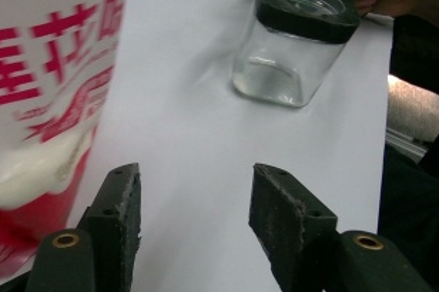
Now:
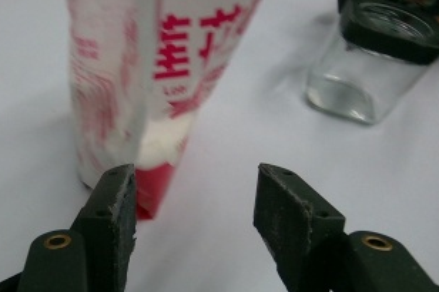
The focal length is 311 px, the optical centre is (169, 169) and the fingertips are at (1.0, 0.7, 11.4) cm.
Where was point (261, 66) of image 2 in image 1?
[184, 54]
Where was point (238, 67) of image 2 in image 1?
[159, 58]
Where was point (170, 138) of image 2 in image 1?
[46, 165]
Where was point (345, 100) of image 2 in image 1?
[273, 84]
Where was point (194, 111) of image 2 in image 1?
[77, 127]
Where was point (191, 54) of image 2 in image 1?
[35, 70]
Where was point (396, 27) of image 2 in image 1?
[314, 4]
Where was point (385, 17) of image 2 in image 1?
out of view
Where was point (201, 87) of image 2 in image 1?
[81, 98]
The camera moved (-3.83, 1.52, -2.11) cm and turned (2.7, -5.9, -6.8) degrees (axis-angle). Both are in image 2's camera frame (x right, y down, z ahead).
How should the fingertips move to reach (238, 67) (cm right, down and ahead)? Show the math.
Match in image 1: (159, 58)
Lens distortion: small
With the camera's turn undone = (159, 58) rotated by (-2.7, 5.9, 6.8) degrees = (203, 75)
Parallax in x = 203 − 238 = -35 px
Pixels from centre = 203 − 169 = 34 px
Depth = (focal length × move right − pixels from centre × move ahead) / parallax = (311 × (-3.83) − 34 × (-2.11)) / (-35) = (-1191.13 − (-71.74)) / (-35) = -1119.39 / (-35) = 32.0 cm
Right of the camera = (x − centre x) × depth / focal length = (238 − 169) × 32.0 / 311 = 7.1 cm
Down from the camera = (y − centre y) × depth / focal length = (67 − 169) × 32.0 / 311 = -10.5 cm
Offset = (right, down, depth) − fingertips = (7.1, -10.5, 32.0) − (1.0, 0.7, 11.4) = (6.1, -11.2, 20.6) cm
Would closing now pinch that exact spot? no
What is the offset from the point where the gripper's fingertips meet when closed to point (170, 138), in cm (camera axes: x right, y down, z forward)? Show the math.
Match in image 1: (46, 165)
Lens distortion: small
With the camera's turn undone = (46, 165) rotated by (-2.7, 5.9, 6.8) degrees = (82, 167)
Parallax in x = 82 − 170 = -88 px
Pixels from centre = 82 − 169 = -87 px
Depth = (focal length × move right − pixels from centre × move ahead) / parallax = (311 × (-3.83) − (-87) × (-2.11)) / (-88) = (-1191.13 − 183.57) / (-88) = -1374.7 / (-88) = 15.6 cm
Right of the camera = (x − centre x) × depth / focal length = (170 − 169) × 15.6 / 311 = 0.1 cm
Down from the camera = (y − centre y) × depth / focal length = (138 − 169) × 15.6 / 311 = -1.6 cm
Offset = (right, down, depth) − fingertips = (0.1, -1.6, 15.6) − (1.0, 0.7, 11.4) = (-0.9, -2.3, 4.2) cm
Would closing now pinch that exact spot? no
